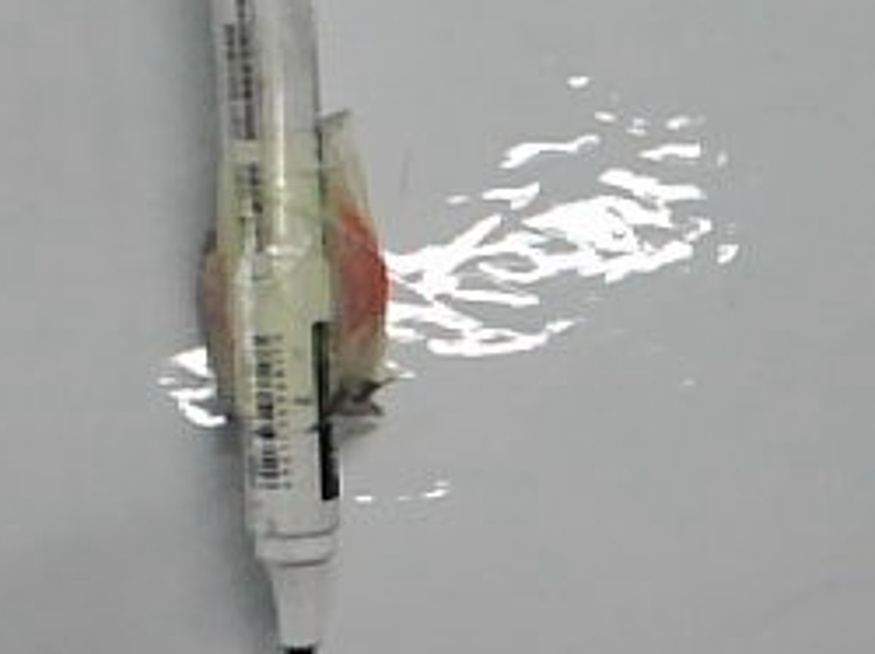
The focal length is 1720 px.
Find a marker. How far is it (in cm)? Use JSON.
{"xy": [278, 382], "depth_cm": 25.7}
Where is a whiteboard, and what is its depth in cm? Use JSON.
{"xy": [827, 407], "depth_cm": 30.6}
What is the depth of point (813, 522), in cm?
30.7
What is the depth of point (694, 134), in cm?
29.5
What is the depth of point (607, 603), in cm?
30.0
